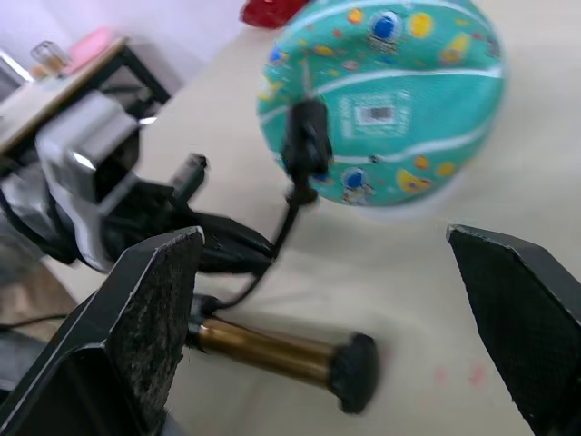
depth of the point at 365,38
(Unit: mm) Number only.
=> 221
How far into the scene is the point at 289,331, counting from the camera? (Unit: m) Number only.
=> 0.273
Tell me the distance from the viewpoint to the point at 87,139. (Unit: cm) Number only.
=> 17.9
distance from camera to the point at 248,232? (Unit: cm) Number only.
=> 22.7
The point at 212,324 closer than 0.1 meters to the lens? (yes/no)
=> no
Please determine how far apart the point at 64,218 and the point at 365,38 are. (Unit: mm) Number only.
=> 222
